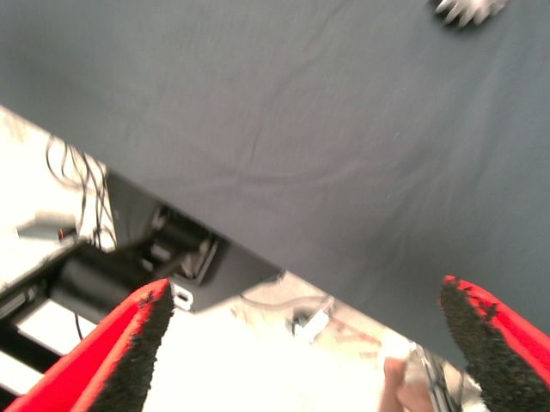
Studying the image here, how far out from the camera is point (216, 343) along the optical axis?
1.404 m

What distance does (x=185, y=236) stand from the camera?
0.901 meters

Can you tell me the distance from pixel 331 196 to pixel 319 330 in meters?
0.993

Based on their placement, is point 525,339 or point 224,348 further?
point 224,348

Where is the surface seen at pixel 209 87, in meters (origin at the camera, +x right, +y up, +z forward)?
(-0.064, 0.102, 0.295)

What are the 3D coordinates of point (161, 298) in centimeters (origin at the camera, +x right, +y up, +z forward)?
(-3.2, -2.6, 8.8)

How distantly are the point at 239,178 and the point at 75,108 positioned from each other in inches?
6.83

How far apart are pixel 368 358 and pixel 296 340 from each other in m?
0.319

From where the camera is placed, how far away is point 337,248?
12.63 inches

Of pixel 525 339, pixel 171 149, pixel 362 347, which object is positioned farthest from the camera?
pixel 362 347

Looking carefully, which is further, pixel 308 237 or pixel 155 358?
pixel 308 237

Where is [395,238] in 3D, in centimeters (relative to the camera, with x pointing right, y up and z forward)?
(10.8, -3.5, 30.9)

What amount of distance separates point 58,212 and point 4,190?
24.2 centimetres

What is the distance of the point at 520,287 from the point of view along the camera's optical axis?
0.995ft

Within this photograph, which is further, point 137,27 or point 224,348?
point 224,348

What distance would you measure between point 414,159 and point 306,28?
0.143 meters

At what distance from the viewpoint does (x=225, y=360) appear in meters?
1.418

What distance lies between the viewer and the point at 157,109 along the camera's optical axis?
306 millimetres

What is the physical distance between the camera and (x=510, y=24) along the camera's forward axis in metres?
0.241

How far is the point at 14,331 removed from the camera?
0.388 m

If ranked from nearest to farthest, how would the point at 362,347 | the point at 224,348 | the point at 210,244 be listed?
the point at 210,244
the point at 362,347
the point at 224,348

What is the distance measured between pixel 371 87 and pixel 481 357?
0.239 m

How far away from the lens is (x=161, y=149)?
31.7 centimetres
